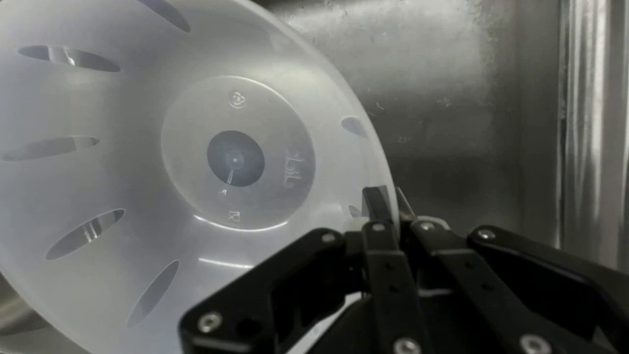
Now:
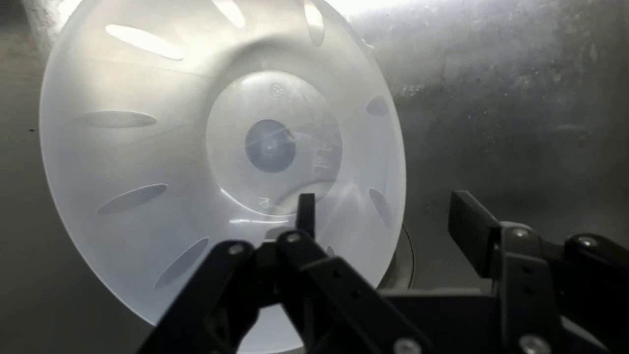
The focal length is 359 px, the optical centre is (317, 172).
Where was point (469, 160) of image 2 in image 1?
[435, 186]
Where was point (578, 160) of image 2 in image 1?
[499, 195]
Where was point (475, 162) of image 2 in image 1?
[439, 188]
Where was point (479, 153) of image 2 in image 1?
[442, 183]
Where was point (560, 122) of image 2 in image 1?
[491, 172]
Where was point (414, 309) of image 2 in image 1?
on the gripper
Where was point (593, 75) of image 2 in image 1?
[512, 148]
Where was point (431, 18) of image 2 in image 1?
[421, 97]
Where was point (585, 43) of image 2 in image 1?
[509, 128]
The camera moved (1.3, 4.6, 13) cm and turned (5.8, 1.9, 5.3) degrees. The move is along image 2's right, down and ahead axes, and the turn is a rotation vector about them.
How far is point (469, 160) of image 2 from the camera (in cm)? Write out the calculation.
Match in image 1: (435, 186)
Lens distortion: small
With the camera's turn undone = (435, 186) rotated by (-5.8, -1.9, -5.3) degrees = (425, 212)
Parallax in y = 212 - 160 = 52 px
Pixels from centre = 212 - 172 = 40 px
Depth = (focal length * move down - pixels from centre * move ahead) / parallax = (359 * 4.6 - 40 * 13) / 52 = (1651.4 - 520) / 52 = 1131.4 / 52 = 21.8 cm
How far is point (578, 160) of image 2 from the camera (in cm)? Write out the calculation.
Match in image 1: (499, 195)
Lens distortion: small
With the camera's turn undone = (499, 195) rotated by (-5.8, -1.9, -5.3) degrees = (489, 215)
Parallax in x = 489 - 578 = -89 px
Pixels from centre = 489 - 317 = 172 px
Depth = (focal length * move right - pixels from centre * move ahead) / parallax = (359 * 1.3 - 172 * 13) / (-89) = (466.7 - 2236) / (-89) = -1769.3 / (-89) = 19.9 cm
